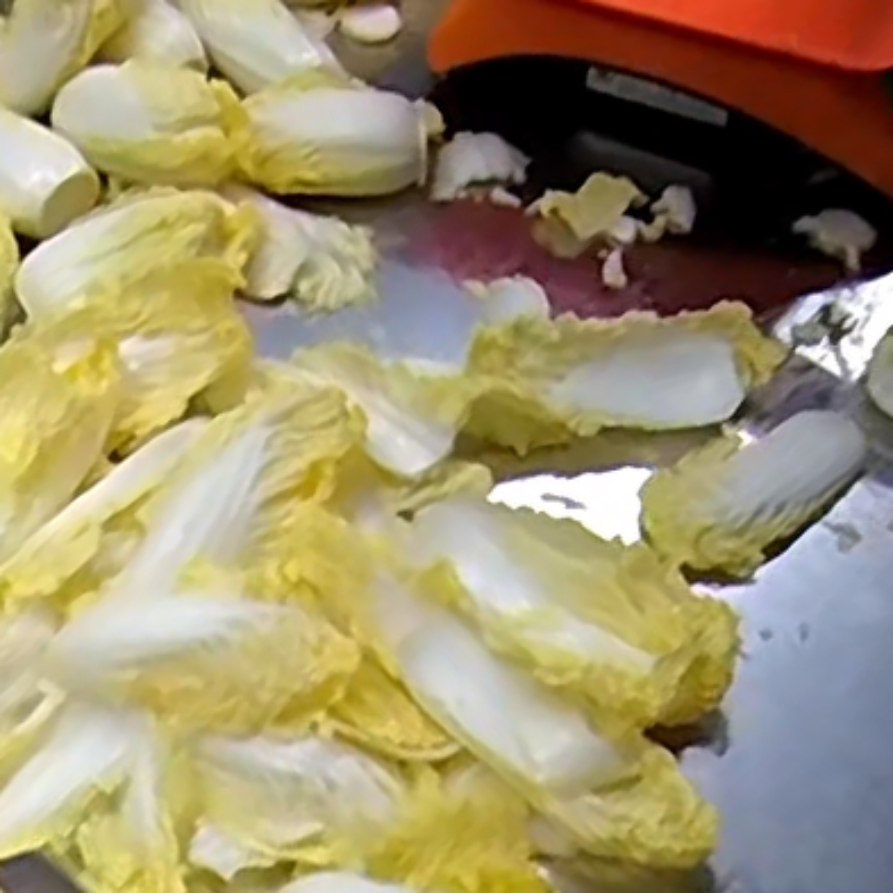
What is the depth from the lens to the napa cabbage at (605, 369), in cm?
61.7
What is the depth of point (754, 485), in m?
0.58
